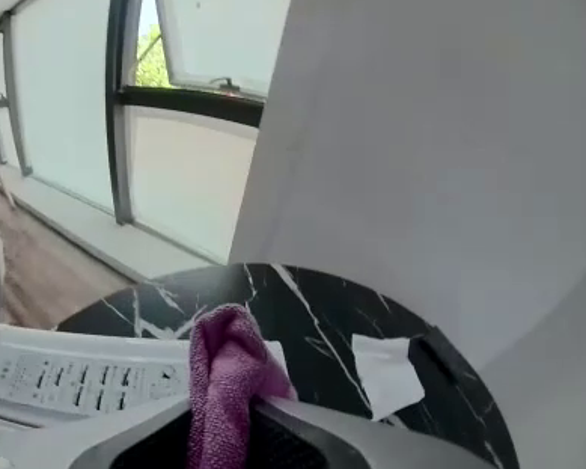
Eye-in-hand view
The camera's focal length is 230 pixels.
Find the distance between the surface at column 116, row 255 and the camera. I need it in centimeters.
Answer: 106.0 cm.
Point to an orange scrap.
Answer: Not in frame.
What depth would a depth sensor at the camera report for the surface at column 94, row 163, in centimeters?
Answer: 121.2 cm.
